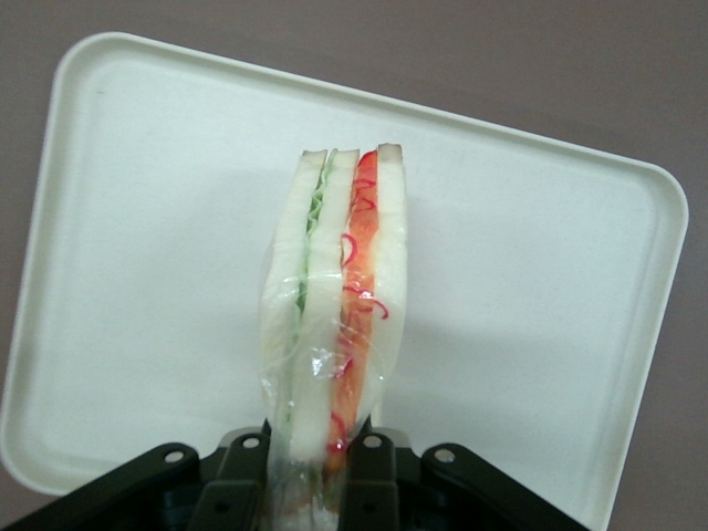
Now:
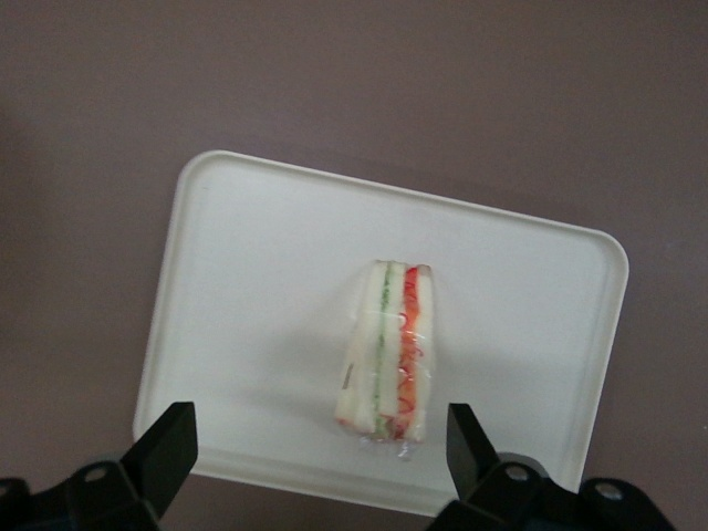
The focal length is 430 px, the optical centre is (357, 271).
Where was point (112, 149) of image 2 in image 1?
out of view
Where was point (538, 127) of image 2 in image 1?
[572, 18]
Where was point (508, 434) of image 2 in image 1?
[520, 437]
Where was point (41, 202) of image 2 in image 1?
out of view
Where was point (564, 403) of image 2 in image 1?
[595, 396]
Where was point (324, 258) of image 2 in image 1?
[272, 196]
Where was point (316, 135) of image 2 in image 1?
[261, 19]
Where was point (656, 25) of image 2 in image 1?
out of view
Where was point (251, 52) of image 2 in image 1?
out of view
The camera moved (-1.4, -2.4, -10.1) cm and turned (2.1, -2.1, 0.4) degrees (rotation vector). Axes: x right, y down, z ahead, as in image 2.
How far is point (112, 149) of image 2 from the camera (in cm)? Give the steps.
Match in image 1: out of view, so can't triangulate
Depth by eye ~ 35.3 cm
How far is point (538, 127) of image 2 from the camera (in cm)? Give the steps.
Match in image 1: (572, 18)
Lens distortion: small
Corrected for the turn = (572, 18) rotated by (-2.1, 2.1, -0.4) degrees = (586, 33)
Shift in y = 33 - 127 = -94 px
Pixels from centre = 33 - 271 = -238 px
Depth = (focal length * move down - pixels from centre * move ahead) / shift = (430 * (-2.4) - (-238) * (-10.1)) / (-94) = (-1032 - 2403.8) / (-94) = -3435.8 / (-94) = 36.6 cm
